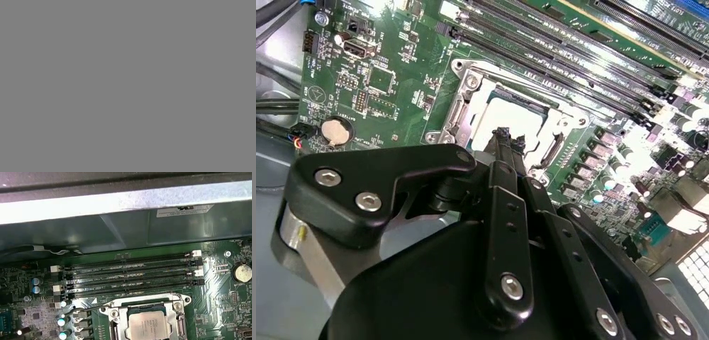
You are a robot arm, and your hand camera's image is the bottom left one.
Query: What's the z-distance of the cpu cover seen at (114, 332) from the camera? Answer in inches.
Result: 8.1
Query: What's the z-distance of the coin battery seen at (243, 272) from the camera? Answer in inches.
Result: 8.2
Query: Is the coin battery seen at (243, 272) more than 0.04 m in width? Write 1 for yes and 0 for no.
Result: 0
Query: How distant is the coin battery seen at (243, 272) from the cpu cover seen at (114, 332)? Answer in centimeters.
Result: 15.7
